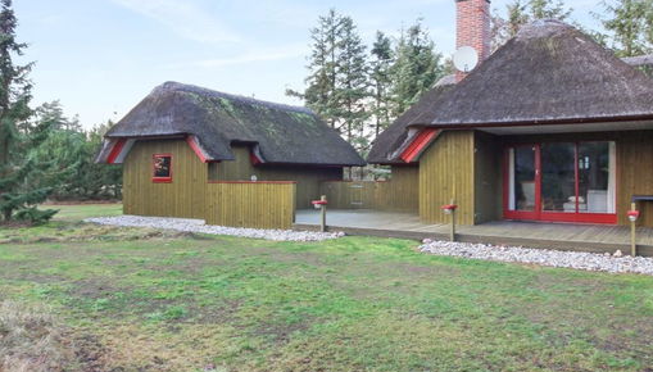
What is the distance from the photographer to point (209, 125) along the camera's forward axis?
13.5 metres

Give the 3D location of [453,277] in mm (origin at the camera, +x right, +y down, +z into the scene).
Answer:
(1755, 1252, 6591)

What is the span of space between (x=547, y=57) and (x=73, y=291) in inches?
384

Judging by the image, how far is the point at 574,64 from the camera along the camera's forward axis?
9542mm

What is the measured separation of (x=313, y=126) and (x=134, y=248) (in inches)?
440

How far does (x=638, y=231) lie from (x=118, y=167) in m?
20.2

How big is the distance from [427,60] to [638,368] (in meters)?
25.0

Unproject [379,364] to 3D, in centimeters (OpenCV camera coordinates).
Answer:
(39, 132, 361)

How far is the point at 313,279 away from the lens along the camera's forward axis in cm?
649

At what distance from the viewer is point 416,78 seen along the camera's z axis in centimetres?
2623

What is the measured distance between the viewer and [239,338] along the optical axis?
4.20 meters

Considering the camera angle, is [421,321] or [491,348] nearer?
[491,348]

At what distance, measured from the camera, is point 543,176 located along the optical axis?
1102cm

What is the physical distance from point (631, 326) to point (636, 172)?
23.1ft

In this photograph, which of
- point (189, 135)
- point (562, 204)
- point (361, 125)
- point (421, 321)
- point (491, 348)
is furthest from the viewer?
point (361, 125)

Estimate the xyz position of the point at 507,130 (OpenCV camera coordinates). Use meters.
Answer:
(4.08, -1.26, 10.49)

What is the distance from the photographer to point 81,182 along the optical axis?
21578 millimetres

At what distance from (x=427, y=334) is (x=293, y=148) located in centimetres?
1253

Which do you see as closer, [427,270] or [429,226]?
[427,270]

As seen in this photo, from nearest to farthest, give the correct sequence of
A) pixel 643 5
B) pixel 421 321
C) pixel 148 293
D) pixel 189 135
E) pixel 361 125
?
pixel 421 321
pixel 148 293
pixel 189 135
pixel 643 5
pixel 361 125

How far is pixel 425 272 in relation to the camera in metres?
6.92

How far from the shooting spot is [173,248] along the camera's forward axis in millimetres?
9288

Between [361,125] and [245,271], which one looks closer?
[245,271]
